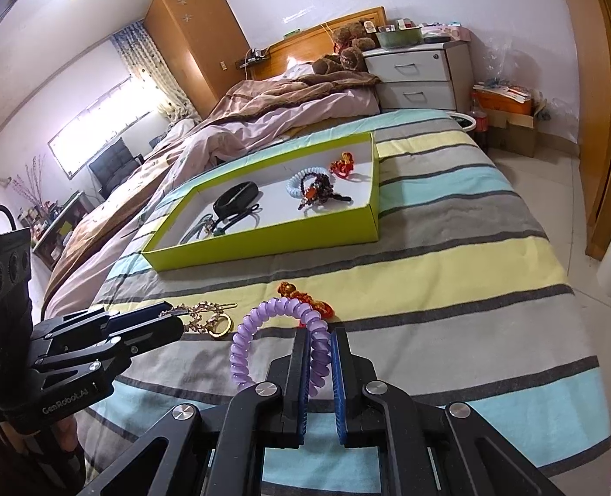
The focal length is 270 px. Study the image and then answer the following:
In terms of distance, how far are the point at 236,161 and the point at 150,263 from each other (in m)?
0.263

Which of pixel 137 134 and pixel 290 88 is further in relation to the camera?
pixel 137 134

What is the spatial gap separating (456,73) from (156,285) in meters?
1.274

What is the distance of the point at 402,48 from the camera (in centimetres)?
85.2

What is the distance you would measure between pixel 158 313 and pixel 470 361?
0.675 ft

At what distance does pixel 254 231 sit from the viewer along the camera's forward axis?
0.715ft

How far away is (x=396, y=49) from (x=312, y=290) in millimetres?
1176

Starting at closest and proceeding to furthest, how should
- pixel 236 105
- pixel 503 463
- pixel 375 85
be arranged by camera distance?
pixel 503 463
pixel 375 85
pixel 236 105

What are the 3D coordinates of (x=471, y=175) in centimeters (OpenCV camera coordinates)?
(15.3, -7.1, 21.1)

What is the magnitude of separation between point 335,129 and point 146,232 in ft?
1.256

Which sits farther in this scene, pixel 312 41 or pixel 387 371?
pixel 312 41

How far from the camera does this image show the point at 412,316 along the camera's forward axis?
0.479ft

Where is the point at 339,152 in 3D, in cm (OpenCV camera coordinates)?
(4.0, -11.5, 30.6)

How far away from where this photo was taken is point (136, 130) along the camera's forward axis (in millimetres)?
2281

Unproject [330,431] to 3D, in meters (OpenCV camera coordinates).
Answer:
(0.012, 0.093, 0.114)

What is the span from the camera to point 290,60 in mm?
1758

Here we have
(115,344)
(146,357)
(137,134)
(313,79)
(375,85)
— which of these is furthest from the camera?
(137,134)

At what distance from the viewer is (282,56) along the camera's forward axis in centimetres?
177.2

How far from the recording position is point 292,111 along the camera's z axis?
96.1 centimetres

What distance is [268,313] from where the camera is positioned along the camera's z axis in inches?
5.40

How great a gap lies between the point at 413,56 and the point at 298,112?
1.802 feet

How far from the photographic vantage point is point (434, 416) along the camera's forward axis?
2.43 inches

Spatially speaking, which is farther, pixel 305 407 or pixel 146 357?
pixel 146 357
